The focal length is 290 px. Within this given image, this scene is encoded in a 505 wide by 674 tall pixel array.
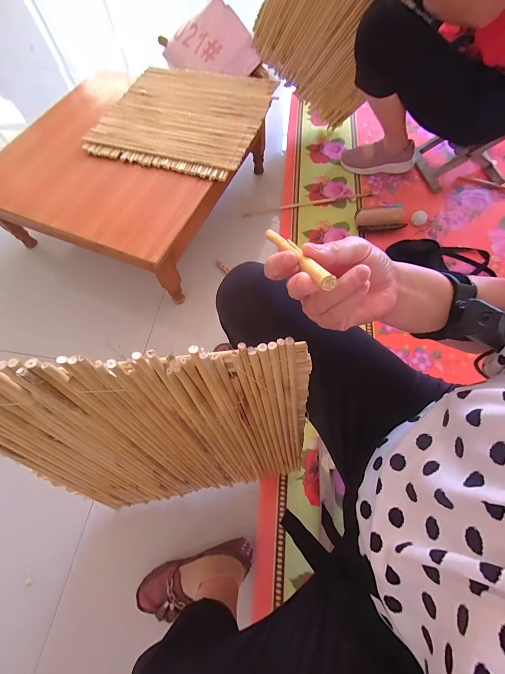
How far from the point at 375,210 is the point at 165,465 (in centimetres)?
94.4

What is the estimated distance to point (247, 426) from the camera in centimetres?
42.5

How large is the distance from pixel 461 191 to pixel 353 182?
0.38 metres

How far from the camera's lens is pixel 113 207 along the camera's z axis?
0.78m

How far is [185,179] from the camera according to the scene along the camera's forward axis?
2.628 ft

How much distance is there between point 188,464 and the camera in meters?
0.52

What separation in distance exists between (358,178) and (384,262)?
3.385ft

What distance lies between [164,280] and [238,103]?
0.60m

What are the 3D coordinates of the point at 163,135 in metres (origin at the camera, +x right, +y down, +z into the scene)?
(-0.262, -0.591, 0.846)

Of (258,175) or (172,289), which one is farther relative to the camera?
(258,175)

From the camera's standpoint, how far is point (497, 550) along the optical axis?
18.6cm

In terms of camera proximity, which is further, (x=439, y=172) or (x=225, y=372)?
(x=439, y=172)

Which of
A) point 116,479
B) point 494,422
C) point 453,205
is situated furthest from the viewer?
point 453,205

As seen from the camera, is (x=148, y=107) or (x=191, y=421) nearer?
(x=191, y=421)

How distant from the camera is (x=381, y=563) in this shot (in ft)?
0.89

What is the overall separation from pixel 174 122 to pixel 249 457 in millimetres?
962

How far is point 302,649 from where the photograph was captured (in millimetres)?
335

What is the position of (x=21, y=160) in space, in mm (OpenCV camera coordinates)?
(-663, -507, 826)

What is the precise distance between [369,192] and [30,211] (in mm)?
1067

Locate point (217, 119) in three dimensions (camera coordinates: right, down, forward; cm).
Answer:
(-10.4, -64.4, 85.2)

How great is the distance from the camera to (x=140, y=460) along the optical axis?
482mm

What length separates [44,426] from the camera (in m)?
0.37

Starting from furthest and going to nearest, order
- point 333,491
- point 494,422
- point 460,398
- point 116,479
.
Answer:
point 333,491 > point 116,479 > point 460,398 > point 494,422
